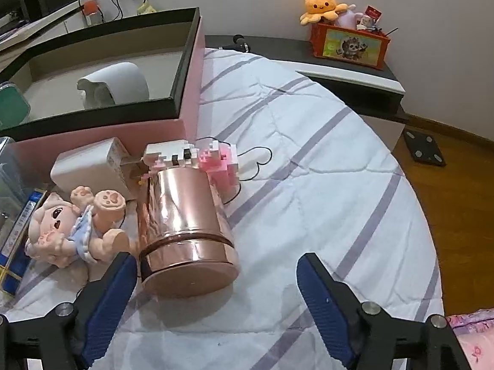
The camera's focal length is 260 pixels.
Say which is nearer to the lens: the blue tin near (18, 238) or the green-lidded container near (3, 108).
The blue tin
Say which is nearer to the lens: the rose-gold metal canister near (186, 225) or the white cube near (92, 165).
The rose-gold metal canister
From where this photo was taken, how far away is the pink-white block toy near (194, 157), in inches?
5.5 in
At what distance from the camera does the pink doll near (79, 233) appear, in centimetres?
11.9 cm
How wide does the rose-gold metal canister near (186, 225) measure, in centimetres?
4.1 cm
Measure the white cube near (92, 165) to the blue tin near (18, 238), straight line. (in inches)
3.0 in
